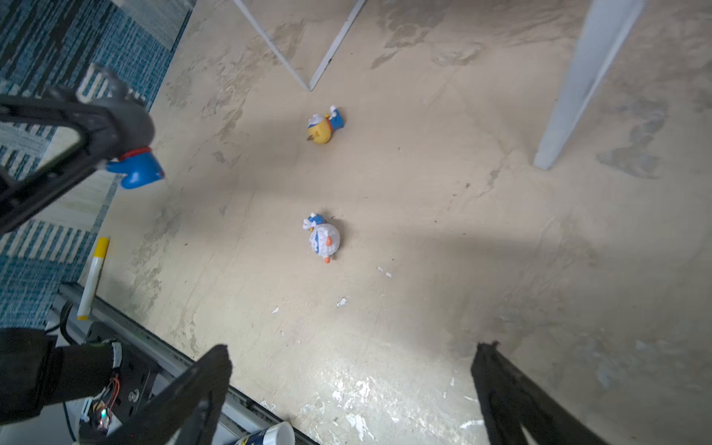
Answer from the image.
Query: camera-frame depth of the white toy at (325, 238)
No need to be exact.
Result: Roughly 233 mm
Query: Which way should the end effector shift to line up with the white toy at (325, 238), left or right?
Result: Left
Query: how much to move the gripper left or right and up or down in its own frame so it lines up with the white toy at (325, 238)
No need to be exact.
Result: Left 23 mm, down 32 mm
